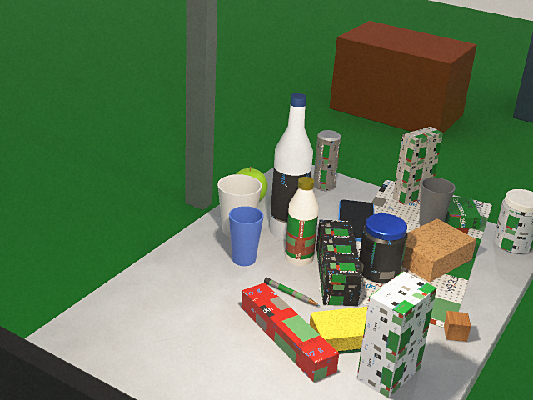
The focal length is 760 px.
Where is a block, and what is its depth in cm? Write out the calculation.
Pixel: (456, 326)
Opposite edges: (455, 340), (458, 312)
Size in the image = sqrt((458 - 455)^2 + (340 - 312)^2) = 28 px
Actual size: about 4.8 cm
Depth = focal length * actual size / size in the image = 760 * 4.8 / 28 = 130.3 cm
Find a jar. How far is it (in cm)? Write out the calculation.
Pixel: (515, 222)
Opposite edges: (513, 189), (513, 252)
Size in the image = 252 - 189 = 63 px
Actual size: about 13.0 cm
Depth = focal length * actual size / size in the image = 760 * 13.0 / 63 = 156.8 cm
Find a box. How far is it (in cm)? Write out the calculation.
Pixel: (416, 162)
Opposite edges: (411, 201), (423, 128)
Size in the image = sqrt((423 - 411)^2 + (201 - 128)^2) = 74 px
Actual size: about 16.9 cm
Depth = focal length * actual size / size in the image = 760 * 16.9 / 74 = 173.6 cm
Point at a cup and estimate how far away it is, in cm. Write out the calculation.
Pixel: (245, 234)
Opposite edges: (246, 206), (246, 265)
Size in the image = 265 - 206 = 59 px
Actual size: about 11.4 cm
Depth = focal length * actual size / size in the image = 760 * 11.4 / 59 = 146.8 cm
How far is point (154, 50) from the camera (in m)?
4.588
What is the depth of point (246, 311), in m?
1.343
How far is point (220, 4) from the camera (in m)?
5.560
